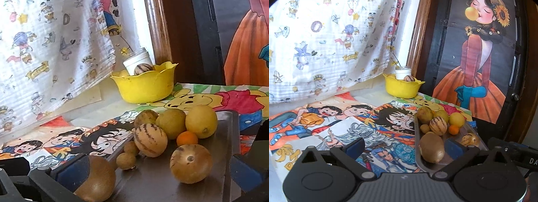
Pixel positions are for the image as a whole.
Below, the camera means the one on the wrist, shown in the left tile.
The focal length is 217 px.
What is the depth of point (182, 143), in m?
0.322
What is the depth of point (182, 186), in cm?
24.5
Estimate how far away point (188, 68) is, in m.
0.839
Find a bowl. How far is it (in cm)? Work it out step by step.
Location: (146, 85)
Opposite edges: (118, 89), (174, 79)
Size in the image = sqrt((174 - 118)**2 + (89 - 79)**2) = 57 px
True size ~ 16.8 cm
Distance = focal length * true size / size in the image = 217 * 16.8 / 57 = 64.0 cm
